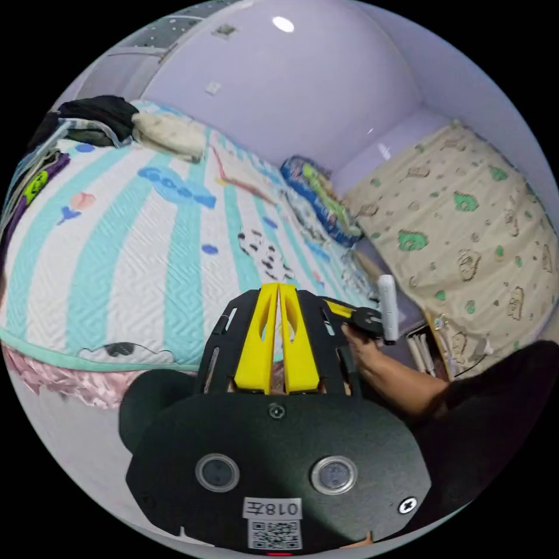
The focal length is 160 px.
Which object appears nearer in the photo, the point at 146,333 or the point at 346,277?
the point at 146,333

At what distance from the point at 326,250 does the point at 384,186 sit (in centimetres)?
159.6

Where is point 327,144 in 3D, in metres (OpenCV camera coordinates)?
(0.779, -2.231, 2.122)

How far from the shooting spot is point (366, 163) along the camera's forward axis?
2.188 metres

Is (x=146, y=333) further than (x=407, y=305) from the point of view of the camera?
No

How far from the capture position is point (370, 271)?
1605 millimetres

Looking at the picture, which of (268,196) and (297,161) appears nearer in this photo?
(268,196)

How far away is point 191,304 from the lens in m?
0.348

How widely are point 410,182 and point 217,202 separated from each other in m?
2.477

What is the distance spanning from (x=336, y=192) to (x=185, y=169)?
247.4 cm

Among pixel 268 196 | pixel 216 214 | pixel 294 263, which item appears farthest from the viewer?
pixel 268 196

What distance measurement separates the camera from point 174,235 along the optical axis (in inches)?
16.31

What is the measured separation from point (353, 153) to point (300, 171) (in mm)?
1288

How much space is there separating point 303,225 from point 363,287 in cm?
91.8

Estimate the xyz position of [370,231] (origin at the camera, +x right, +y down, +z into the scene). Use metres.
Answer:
(1.215, -0.652, 1.964)

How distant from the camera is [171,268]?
35.5cm

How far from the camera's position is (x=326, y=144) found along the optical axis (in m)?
2.112

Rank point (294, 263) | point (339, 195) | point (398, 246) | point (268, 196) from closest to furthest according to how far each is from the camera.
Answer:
point (294, 263), point (268, 196), point (398, 246), point (339, 195)

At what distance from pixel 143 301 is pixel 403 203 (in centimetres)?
258.8

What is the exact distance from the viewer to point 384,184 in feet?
6.167

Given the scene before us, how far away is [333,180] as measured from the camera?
259.1 centimetres

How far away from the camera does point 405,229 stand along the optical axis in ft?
5.348

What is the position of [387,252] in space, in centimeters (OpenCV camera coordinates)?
(133.9, -34.4, 177.8)
